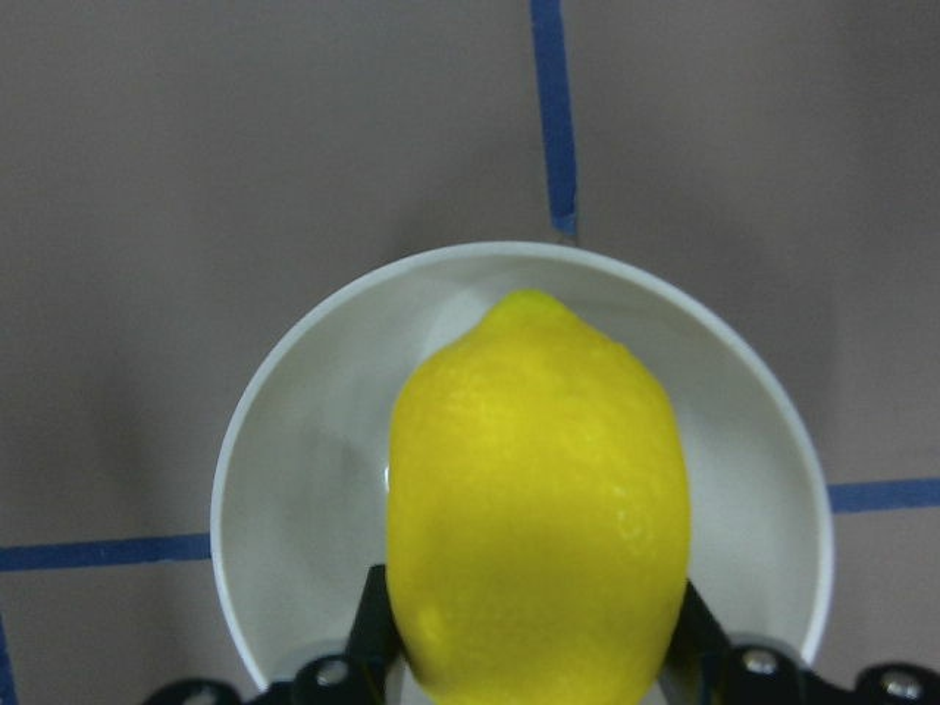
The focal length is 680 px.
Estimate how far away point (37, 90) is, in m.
0.24
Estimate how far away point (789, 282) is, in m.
0.22
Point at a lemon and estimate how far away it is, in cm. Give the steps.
Pixel: (536, 558)
Edges: (388, 497), (688, 497)
Span in the image = 688 − 388 = 300 px
True span ≈ 5.7 cm
Depth = focal length × true span ÷ span in the image = 680 × 5.7 ÷ 300 = 12.9 cm
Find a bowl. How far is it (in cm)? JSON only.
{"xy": [298, 491], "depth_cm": 20.1}
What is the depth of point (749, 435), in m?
0.18
